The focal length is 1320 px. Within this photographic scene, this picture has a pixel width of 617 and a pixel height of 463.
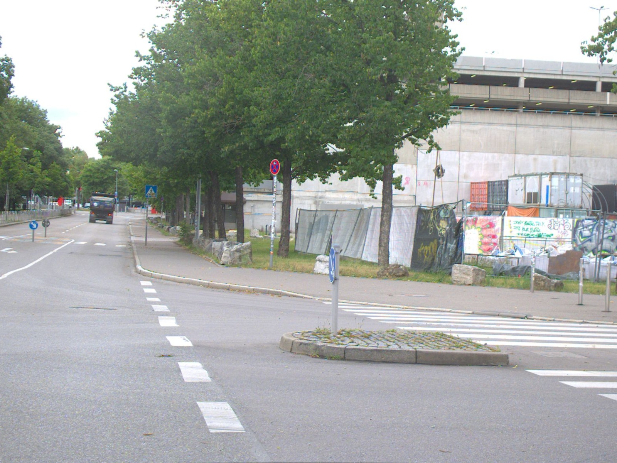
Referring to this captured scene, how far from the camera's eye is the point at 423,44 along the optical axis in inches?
1399

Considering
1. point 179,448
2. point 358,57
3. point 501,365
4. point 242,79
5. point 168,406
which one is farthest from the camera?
point 242,79

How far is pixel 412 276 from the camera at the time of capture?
32335 mm

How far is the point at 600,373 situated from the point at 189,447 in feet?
22.2

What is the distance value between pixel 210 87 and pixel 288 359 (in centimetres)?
3085

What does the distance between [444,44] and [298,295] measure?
1069 centimetres

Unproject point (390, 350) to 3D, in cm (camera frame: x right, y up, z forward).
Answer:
(89, -128, 1427)

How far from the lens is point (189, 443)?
28.7 feet

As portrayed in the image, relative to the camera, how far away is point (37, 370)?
12764 mm

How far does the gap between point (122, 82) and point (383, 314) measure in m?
32.7

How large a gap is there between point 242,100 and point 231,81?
0.99 meters

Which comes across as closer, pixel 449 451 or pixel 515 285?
pixel 449 451

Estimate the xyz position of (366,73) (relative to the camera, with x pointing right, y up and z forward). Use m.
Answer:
(1.58, 4.25, 35.91)

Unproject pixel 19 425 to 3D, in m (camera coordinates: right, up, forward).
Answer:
(-2.05, -1.37, 9.34)

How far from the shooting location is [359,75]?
34.9m

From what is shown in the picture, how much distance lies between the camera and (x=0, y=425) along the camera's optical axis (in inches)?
371

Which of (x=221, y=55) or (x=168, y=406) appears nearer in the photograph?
(x=168, y=406)

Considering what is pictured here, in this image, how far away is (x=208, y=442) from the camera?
29.1 ft

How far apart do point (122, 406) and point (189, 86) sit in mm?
41485

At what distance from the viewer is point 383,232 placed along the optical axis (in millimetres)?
43539

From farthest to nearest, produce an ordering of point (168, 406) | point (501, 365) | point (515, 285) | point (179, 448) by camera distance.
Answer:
point (515, 285), point (501, 365), point (168, 406), point (179, 448)

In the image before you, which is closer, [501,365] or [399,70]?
[501,365]

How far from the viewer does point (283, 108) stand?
121 feet
